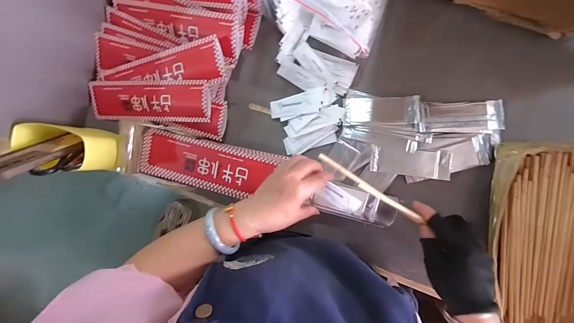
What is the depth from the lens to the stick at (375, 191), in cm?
33.9
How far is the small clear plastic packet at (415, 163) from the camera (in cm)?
42.5
